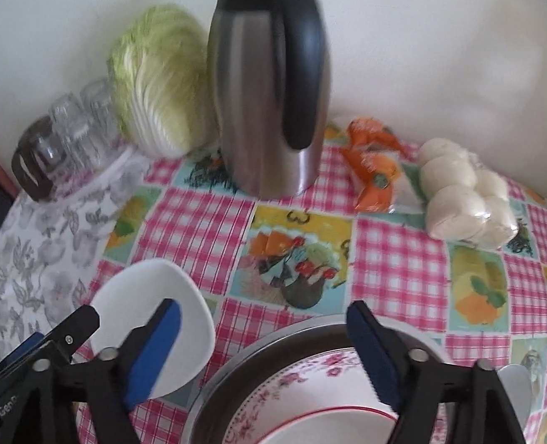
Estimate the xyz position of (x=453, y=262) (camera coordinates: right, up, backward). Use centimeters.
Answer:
(22.2, -4.7, -25.6)

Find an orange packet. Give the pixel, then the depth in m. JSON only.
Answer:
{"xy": [374, 163], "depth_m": 0.282}

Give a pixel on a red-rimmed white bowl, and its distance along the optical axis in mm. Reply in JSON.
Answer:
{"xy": [319, 443], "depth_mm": 147}

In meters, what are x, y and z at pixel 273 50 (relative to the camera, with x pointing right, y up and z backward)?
(0.002, 0.137, -0.172)

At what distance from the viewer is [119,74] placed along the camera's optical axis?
0.198 meters

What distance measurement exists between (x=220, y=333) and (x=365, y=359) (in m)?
0.172

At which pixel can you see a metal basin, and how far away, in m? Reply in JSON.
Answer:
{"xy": [214, 381], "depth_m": 0.148}

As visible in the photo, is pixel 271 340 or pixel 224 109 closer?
pixel 271 340

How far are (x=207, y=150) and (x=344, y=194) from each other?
20.7 centimetres

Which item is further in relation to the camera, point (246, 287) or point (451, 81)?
point (451, 81)

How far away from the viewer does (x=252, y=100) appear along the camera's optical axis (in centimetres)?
21.0

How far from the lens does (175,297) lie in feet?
0.631

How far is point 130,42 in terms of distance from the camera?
0.182 m

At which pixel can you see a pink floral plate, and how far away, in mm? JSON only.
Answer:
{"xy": [298, 381], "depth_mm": 164}

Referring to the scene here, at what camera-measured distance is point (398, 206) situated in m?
0.280

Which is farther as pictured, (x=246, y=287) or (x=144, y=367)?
(x=246, y=287)

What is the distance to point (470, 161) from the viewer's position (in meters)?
0.263

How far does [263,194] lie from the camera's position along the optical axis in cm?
30.2

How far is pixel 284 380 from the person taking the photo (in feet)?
0.514

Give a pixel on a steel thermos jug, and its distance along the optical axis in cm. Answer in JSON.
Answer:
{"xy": [269, 88], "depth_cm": 19.9}

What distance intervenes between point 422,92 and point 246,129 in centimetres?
30.5

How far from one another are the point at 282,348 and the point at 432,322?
178 mm
